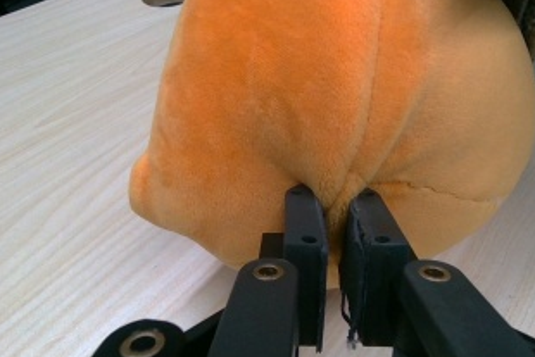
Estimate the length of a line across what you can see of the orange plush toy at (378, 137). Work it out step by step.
Actual size ≈ 11.6 cm
Edge pixels: (151, 137), (534, 137)
Size in pixels = 534 - 151 = 383 px
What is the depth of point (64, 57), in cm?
28.4
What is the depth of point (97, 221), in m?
0.189
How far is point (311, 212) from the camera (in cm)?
9.1
